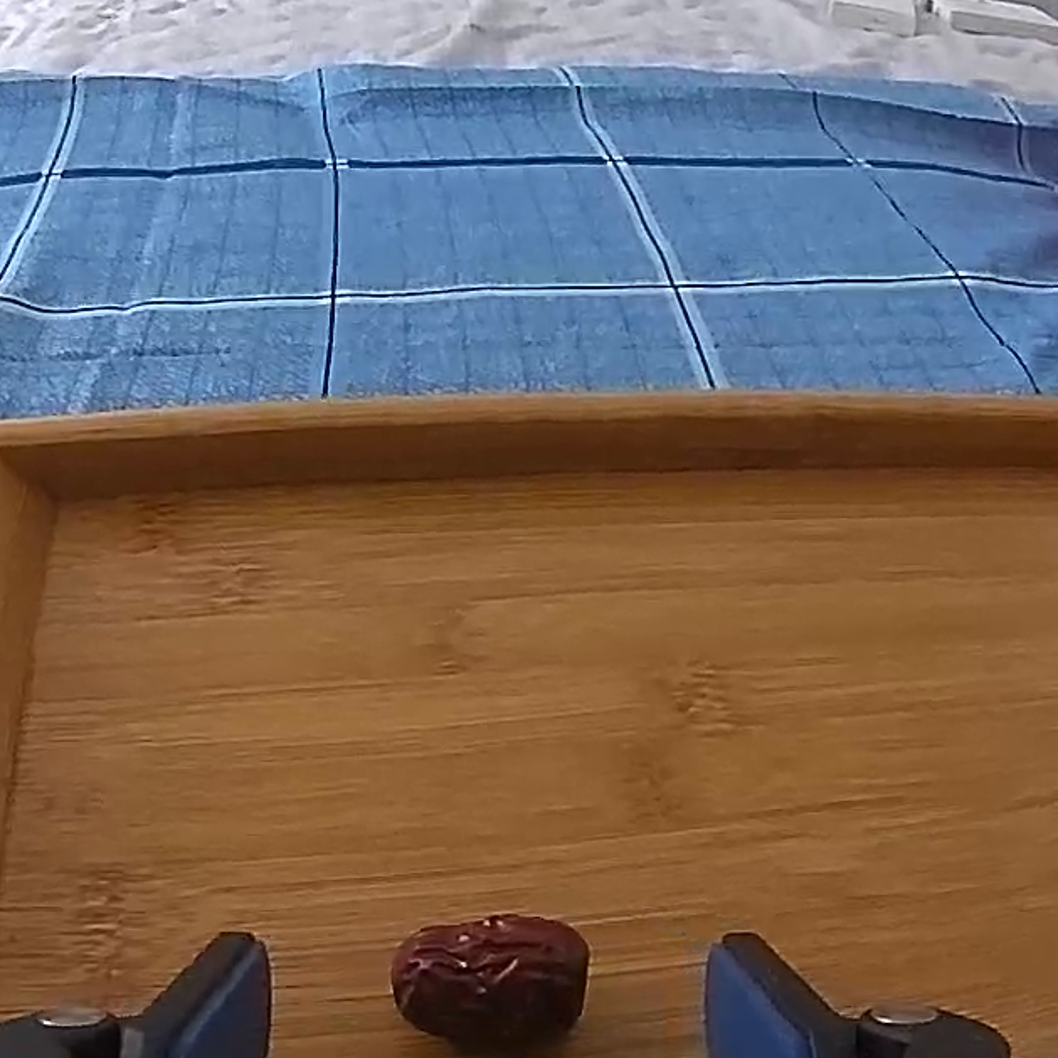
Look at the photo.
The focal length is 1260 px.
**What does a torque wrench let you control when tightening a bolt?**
How much torque is applied

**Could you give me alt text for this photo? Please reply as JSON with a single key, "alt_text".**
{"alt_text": "A wrinkled dark red dried fruit on a wooden tray between two gripper fingers, with a blue checked cloth behind."}

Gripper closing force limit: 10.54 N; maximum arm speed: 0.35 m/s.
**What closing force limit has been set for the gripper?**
10.54 N

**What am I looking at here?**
A gripper's two open fingers sit on either side of a wrinkled, dark red dried fruit on a wooden tray, with a blue checked cloth beyond it.

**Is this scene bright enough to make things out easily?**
Yes, it's brightly lit and everything is easy to make out.

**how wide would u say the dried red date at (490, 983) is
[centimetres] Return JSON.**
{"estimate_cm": 2.8}

